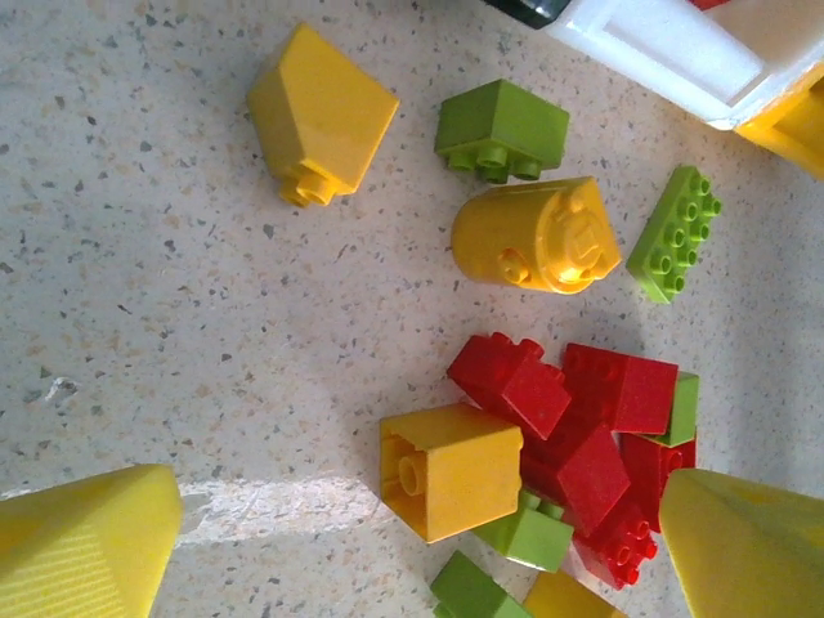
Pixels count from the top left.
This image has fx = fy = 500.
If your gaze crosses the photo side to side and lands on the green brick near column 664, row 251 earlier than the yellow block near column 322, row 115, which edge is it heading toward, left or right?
left
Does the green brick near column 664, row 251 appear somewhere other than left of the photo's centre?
yes
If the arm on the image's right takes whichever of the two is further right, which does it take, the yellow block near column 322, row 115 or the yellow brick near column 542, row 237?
the yellow brick
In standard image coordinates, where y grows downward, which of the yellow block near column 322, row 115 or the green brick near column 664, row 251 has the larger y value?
the green brick
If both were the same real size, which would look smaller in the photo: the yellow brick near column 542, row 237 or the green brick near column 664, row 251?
the green brick
